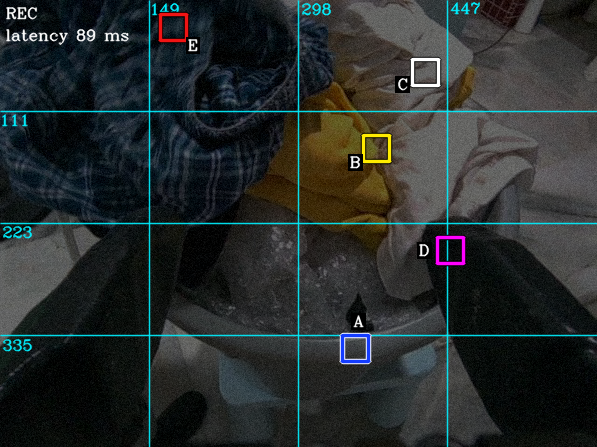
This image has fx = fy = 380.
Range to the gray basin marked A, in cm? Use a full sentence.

The depth of the gray basin marked A is 22.3 centimeters.

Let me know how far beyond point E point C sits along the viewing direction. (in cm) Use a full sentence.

Point C is farther from the camera than point E by 10.1 centimeters.

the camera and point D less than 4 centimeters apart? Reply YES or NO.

NO

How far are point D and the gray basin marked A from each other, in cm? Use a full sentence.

Point D and the gray basin marked A are 15.0 centimeters apart.

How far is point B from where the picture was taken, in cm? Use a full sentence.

Measured from the camera, point B is 28.6 centimeters away.

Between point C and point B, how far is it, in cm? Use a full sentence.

Taking depth into account, point B and point C are 9.2 centimeters apart.

